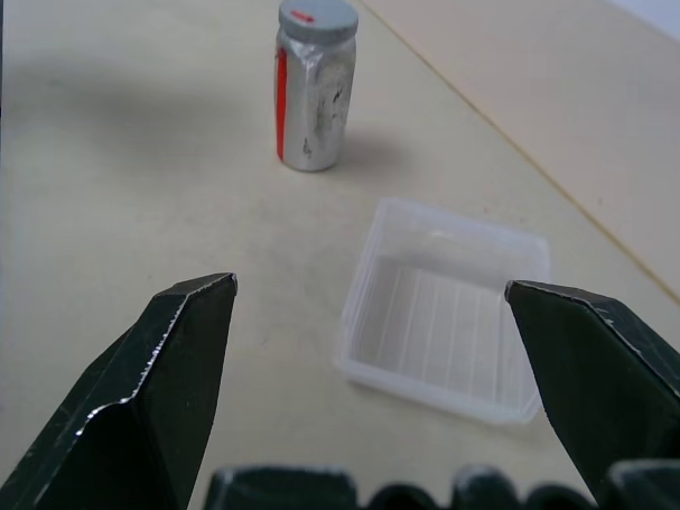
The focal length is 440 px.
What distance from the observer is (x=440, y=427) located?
0.758 ft

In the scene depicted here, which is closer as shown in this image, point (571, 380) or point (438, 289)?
point (571, 380)

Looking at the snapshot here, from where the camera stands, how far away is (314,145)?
0.330 meters

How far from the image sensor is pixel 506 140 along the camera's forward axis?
419 mm

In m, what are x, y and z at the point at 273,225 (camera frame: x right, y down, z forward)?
(-0.047, -0.021, 0.312)

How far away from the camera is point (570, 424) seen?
0.262 ft

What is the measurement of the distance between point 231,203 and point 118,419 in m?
0.274

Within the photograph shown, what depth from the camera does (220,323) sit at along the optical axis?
92 millimetres

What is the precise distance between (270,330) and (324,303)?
38mm

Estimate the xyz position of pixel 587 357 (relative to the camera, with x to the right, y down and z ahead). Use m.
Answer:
(0.042, 0.017, 0.074)

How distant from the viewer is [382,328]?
27.0 centimetres

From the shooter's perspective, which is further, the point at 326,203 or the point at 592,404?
the point at 326,203

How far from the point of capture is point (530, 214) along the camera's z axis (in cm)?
35.2

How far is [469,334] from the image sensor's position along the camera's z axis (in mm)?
271

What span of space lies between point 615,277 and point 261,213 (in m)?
0.259

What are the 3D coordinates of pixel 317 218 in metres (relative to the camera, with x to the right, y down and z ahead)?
(-0.017, -0.027, 0.321)

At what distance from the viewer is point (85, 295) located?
0.256 m

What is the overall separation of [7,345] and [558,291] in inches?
10.51

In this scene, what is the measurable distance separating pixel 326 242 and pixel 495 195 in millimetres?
152

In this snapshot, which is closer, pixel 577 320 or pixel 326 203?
pixel 577 320

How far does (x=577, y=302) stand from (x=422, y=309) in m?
0.205
